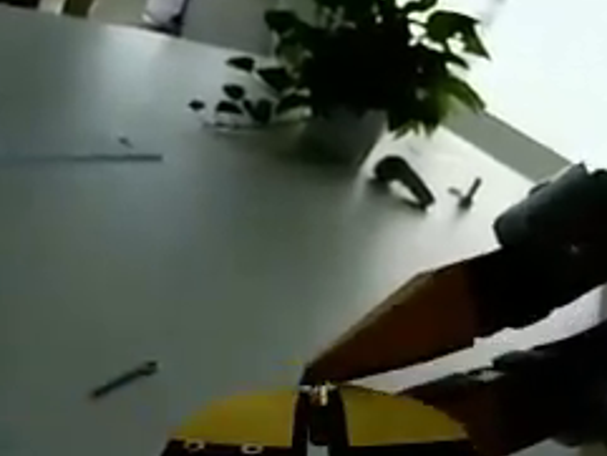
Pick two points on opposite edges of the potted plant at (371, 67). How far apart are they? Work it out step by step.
Actual size ~ 37.6 cm
Edge pixels: (273, 34), (481, 105)
Size in pixels = sqrt((481 - 273)**2 + (105 - 34)**2) = 220 px
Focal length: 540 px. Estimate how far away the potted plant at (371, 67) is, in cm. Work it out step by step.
Depth = focal length * actual size / size in pixels = 540 * 37.6 / 220 = 92.3 cm
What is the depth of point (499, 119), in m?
2.46
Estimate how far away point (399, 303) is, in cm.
12.5
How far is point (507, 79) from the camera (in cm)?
244.6
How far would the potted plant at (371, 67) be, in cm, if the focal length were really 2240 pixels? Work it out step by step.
Depth = focal length * actual size / size in pixels = 2240 * 37.6 / 220 = 382.8 cm
